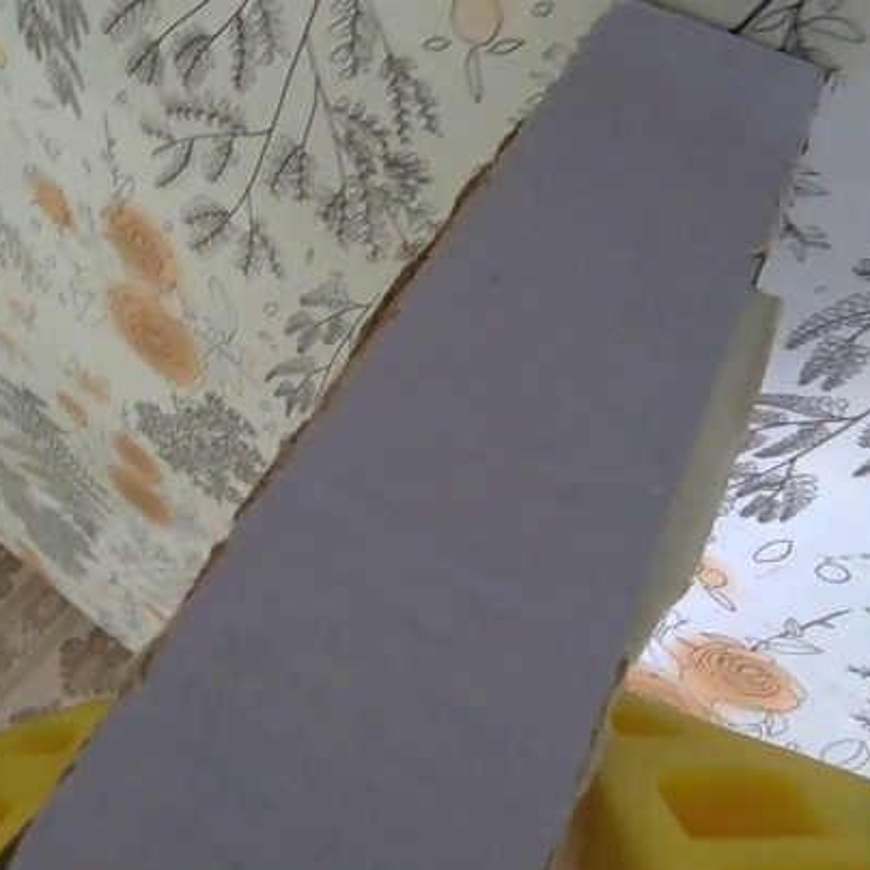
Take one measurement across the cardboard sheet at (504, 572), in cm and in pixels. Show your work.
Physical span: about 3.1 cm
Edges: (303, 437), (621, 651)
Span in the image = sqrt((621 - 303)^2 + (651 - 437)^2) = 383 px
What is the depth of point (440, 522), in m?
0.070
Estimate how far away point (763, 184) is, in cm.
9.3
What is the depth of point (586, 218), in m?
0.088
